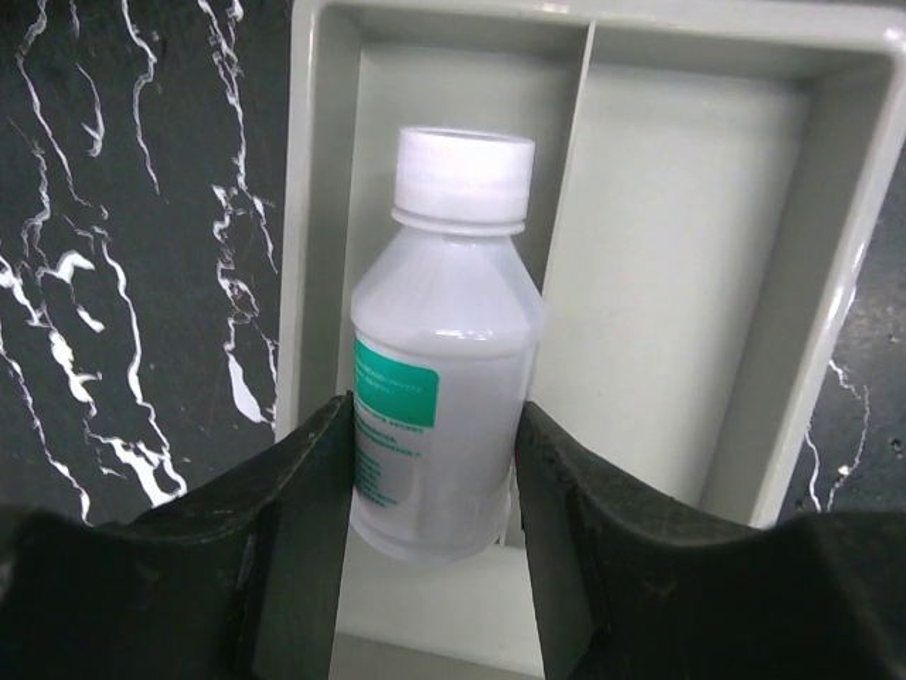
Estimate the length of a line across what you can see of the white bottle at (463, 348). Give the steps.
True span: about 3.9 cm
Edges: (357, 338), (533, 356)
Apparent span = sqrt((533 - 357)^2 + (356 - 338)^2) = 177 px
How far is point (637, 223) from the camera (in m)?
0.165
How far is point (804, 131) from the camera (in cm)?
15.2
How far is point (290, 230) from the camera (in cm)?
15.0
